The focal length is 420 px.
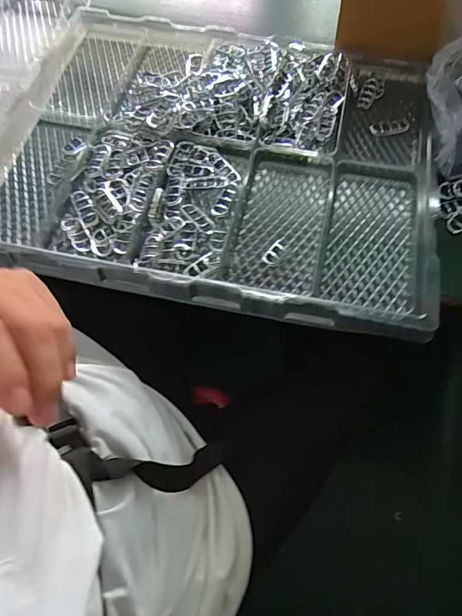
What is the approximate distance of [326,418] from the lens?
34.76 inches

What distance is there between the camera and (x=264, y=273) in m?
0.474

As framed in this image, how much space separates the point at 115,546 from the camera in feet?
1.134

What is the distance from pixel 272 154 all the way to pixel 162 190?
14.6cm

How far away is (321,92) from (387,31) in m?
0.131

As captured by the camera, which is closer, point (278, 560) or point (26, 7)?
point (26, 7)

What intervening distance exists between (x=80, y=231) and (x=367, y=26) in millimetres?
468

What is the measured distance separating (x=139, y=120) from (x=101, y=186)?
105mm

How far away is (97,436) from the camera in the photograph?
378 millimetres

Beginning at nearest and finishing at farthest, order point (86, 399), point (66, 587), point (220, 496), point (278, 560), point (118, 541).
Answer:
point (66, 587) → point (118, 541) → point (86, 399) → point (220, 496) → point (278, 560)

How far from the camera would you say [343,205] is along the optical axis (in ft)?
1.647

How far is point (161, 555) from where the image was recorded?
14.93 inches

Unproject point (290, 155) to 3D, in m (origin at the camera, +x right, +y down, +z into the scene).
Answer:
(0.080, -0.200, 0.523)

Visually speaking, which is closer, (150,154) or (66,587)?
(66,587)

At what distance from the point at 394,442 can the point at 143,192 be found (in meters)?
0.960

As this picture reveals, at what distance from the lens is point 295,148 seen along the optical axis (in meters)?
0.522

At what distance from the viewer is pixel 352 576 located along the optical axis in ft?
3.418

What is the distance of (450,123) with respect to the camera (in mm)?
487

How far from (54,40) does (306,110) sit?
40.6cm

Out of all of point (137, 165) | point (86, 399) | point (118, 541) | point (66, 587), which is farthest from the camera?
point (137, 165)

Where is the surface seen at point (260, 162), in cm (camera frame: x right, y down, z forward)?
(4.0, -18.8, 52.0)

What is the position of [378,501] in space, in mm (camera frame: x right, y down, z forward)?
(387, 485, 1096)
